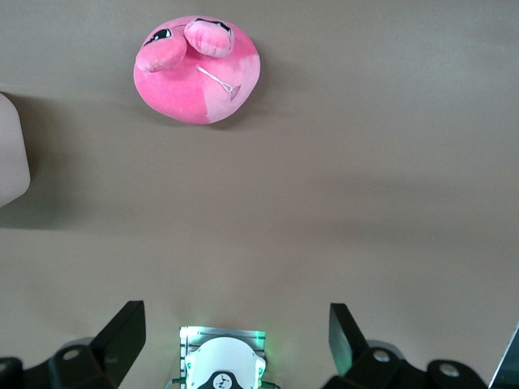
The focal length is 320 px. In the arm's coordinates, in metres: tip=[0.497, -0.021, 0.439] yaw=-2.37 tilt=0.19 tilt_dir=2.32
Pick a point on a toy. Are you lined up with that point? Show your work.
Toy: at (197, 66)
Going straight down, the gripper lands at: (253, 156)
Gap right in the picture ≈ -0.066 m
Gap up in the picture ≈ 0.143 m
Picture right, in the arm's axes = (cos(yaw), sin(yaw)) = (cos(-2.37), sin(-2.37)) = (-0.717, -0.697)
Picture up, in the arm's axes = (-sin(yaw), cos(yaw)) = (0.697, -0.717)
Move = gap right × picture right + gap up × picture up = -0.066 × (-0.717, -0.697) + 0.143 × (0.697, -0.717) = (0.147, -0.057) m
Target = tip + move = (0.497, -0.021) + (0.147, -0.057) = (0.644, -0.078) m
Length of the move = √(0.147² + (-0.057)²) = 0.158 m
Lined up (within 0.02 m)? 0.158 ≥ 0.02, so no
